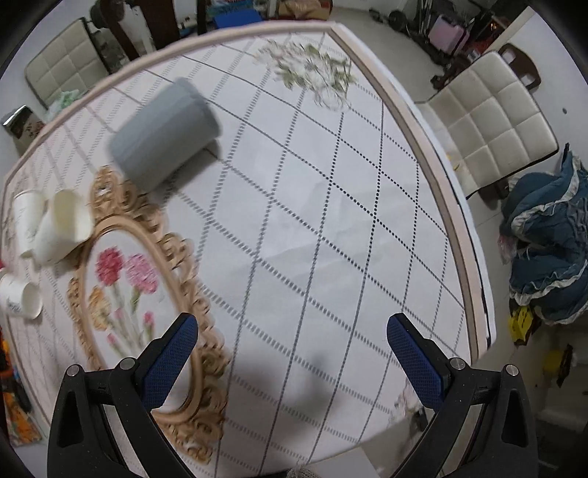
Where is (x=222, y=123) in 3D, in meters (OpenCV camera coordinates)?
(-0.083, -0.152, 0.234)

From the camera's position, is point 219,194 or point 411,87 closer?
point 219,194

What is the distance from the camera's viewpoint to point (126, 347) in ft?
0.630

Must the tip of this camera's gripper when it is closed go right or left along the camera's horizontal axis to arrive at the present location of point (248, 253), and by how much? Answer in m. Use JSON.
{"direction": "left", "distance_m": 0.043}

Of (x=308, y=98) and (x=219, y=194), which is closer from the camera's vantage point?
(x=219, y=194)

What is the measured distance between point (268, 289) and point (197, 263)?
0.077m

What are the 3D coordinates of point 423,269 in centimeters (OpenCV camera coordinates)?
(15.8, 2.3, 24.0)

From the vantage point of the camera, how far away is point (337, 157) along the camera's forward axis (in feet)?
0.798

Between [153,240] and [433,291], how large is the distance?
0.332 meters

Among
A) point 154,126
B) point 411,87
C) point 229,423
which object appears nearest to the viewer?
point 154,126

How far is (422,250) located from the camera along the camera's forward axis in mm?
242

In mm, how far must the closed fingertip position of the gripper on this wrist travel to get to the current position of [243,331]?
105

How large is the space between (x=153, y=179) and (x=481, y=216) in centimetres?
167.0

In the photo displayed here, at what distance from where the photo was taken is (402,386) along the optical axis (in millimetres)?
220

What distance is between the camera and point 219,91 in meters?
0.239

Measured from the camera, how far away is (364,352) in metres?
0.221

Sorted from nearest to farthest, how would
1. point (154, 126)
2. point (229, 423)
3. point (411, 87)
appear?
point (154, 126)
point (229, 423)
point (411, 87)

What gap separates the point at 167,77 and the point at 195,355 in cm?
39.1

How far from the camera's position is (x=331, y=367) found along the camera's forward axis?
0.706 ft

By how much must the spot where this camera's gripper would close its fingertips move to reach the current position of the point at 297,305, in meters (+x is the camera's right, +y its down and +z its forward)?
(0.005, 0.018, 0.090)

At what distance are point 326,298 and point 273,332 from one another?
6.4 cm

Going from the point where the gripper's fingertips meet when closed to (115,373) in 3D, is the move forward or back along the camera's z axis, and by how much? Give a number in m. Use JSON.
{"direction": "back", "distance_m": 0.075}

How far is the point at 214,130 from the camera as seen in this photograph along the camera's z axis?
0.616 ft

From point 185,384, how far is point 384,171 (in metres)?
0.339

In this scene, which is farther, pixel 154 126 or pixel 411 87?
pixel 411 87

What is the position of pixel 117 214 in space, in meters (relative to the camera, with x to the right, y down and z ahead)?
(-0.207, -0.042, 0.209)

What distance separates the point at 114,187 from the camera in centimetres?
21.1
